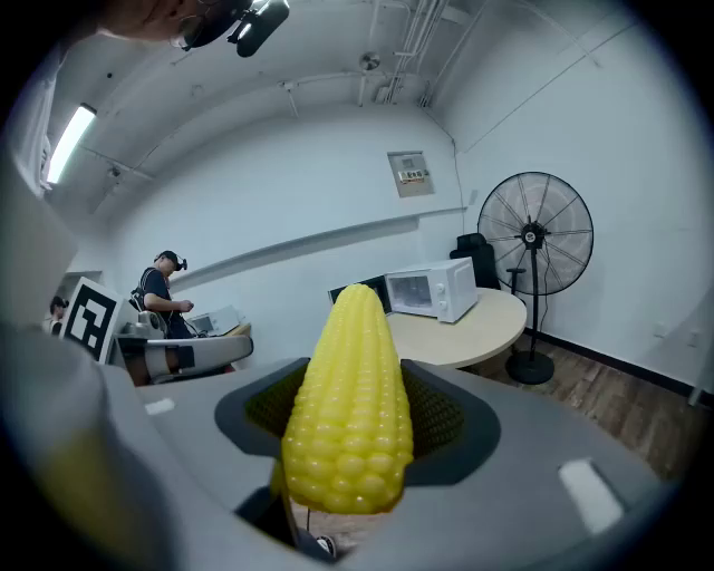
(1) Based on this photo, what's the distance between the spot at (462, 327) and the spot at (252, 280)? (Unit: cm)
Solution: Close to 191.6 centimetres.
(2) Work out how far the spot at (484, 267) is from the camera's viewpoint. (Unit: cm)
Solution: It's about 159.0 centimetres away.
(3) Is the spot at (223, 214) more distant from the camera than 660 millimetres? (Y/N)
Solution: Y.
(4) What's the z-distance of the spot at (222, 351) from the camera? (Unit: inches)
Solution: Approximately 5.3 inches.
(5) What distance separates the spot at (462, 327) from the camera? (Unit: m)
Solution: 0.628 metres from the camera.
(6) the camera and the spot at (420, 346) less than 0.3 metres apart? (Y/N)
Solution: N.
